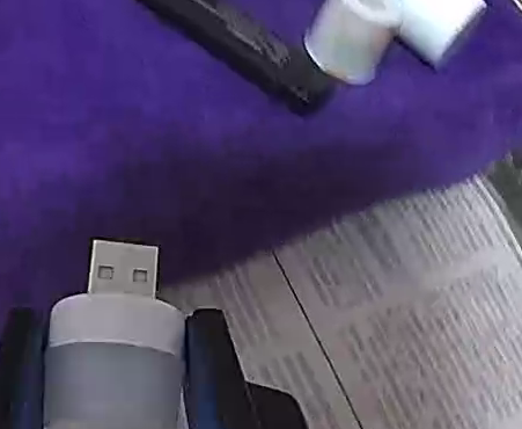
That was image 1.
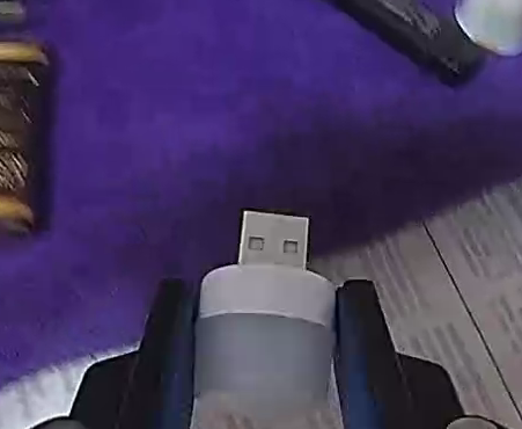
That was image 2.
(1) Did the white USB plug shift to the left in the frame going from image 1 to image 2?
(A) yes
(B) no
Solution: (B)
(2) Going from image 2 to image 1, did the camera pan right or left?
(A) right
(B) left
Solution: (A)
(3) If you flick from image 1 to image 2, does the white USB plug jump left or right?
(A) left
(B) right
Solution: (B)
